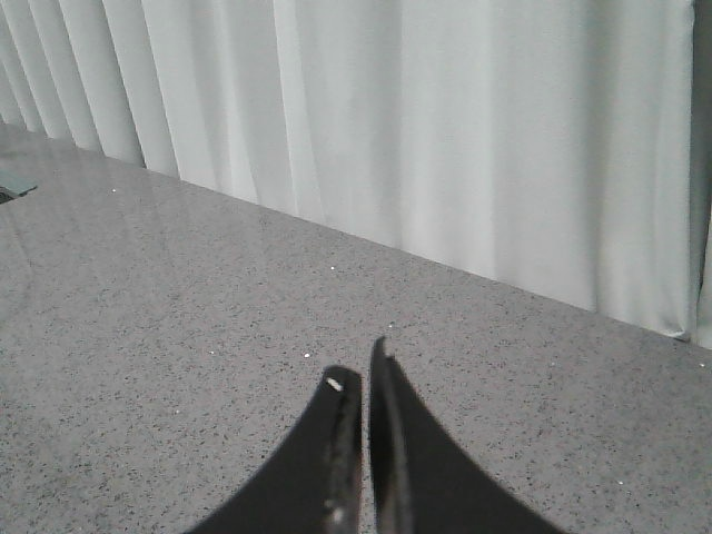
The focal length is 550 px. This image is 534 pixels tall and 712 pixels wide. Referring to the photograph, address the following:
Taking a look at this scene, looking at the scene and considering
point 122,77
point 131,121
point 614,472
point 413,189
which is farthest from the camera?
point 131,121

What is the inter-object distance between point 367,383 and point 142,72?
70.2cm

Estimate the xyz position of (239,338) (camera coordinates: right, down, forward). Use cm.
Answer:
(-12.1, 9.1, 58.8)

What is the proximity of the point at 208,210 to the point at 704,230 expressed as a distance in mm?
669

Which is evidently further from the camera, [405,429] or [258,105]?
[258,105]

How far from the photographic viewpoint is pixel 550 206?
1.885 feet

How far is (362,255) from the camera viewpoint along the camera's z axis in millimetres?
728

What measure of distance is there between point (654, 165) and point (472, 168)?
0.615 feet

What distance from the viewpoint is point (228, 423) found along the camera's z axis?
1.594 feet

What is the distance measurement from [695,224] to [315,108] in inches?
17.36

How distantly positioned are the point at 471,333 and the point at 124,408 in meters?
0.346

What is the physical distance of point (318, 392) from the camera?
0.099 m

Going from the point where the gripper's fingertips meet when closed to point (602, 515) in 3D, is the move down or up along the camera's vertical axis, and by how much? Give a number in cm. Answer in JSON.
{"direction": "down", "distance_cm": 15.4}

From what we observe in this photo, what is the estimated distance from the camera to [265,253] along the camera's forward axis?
746mm

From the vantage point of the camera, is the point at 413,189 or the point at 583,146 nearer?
the point at 583,146

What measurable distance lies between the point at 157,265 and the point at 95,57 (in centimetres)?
50.1

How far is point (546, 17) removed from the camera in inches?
19.39

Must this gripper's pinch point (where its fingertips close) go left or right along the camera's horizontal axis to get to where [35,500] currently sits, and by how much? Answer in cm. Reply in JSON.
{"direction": "left", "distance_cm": 24.9}

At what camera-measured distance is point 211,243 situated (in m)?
0.780

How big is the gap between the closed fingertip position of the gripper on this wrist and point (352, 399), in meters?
0.022

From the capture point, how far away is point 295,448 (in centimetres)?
8.0

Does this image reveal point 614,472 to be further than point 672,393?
No

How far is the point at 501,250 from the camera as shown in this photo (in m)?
0.639

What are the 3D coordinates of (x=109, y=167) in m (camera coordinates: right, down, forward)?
(-0.473, -0.169, 1.075)

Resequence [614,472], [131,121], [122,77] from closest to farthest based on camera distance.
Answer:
[614,472]
[122,77]
[131,121]

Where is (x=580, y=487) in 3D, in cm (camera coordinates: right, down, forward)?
(17.0, 17.4, 41.2)

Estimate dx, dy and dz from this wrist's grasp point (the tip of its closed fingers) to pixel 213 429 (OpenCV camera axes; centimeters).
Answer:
(-12.5, 12.1, 36.4)
